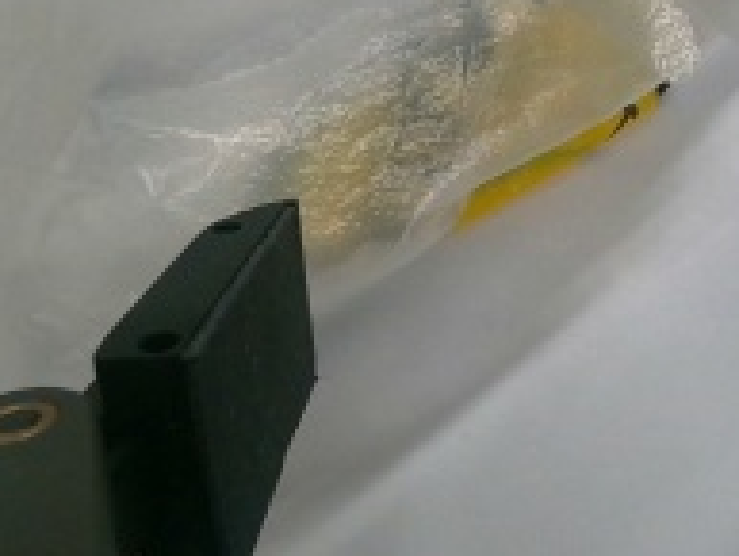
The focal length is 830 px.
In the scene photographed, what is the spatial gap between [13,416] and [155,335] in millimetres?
14

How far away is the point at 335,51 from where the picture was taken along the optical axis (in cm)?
14.1

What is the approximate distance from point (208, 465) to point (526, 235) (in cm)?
12.1

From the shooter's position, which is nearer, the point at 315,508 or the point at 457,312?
the point at 315,508

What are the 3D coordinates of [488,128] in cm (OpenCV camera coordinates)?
(2.2, -2.7, 14.7)

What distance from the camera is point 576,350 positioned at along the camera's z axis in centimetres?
16.8

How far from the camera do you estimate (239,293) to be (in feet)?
0.280

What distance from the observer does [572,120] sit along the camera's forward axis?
155mm

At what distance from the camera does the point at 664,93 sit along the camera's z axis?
0.205 m

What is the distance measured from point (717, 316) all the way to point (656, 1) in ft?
0.220

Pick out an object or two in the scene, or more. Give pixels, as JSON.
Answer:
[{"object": "yellow packet", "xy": [522, 159]}]

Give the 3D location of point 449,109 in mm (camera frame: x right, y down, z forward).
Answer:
(14, -29, 145)

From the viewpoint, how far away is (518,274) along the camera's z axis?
0.585 ft

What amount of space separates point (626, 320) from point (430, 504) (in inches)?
2.26

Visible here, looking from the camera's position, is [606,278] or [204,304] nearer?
[204,304]

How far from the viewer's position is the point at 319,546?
14.9 cm

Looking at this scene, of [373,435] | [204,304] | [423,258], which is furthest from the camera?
[423,258]

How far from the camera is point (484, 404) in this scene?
0.531ft
